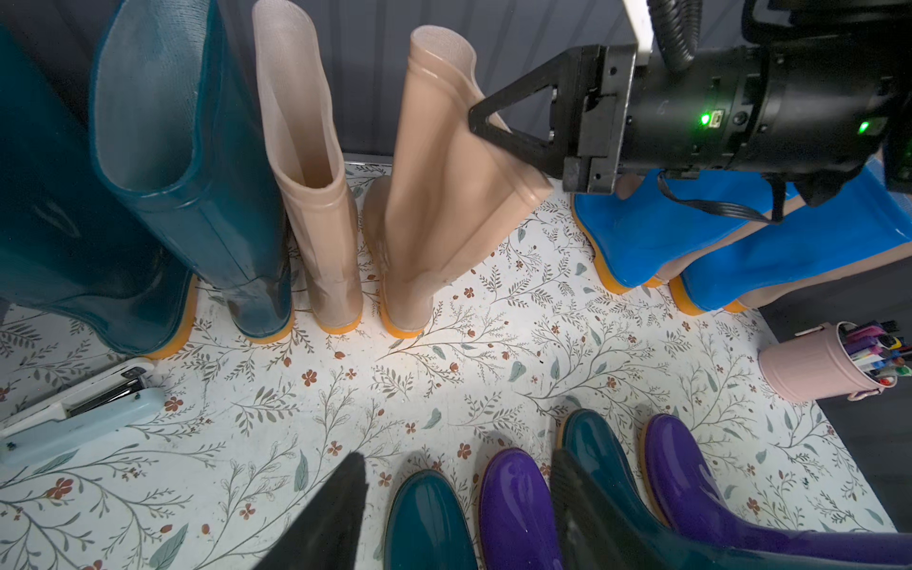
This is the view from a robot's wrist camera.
How much up or down, in tool terms, separates the jaws' aim from the bright blue rain boot @ column 223, row 232?
Answer:
Up by 3.0 cm.
How far ahead along the tool axis is the bright blue rain boot @ column 223, row 232 from the TCP?
Answer:
~11.5 cm.
Do you need to move left to be aligned with the bright blue rain boot @ column 223, row 232? (yes/no)
Answer:
Yes.
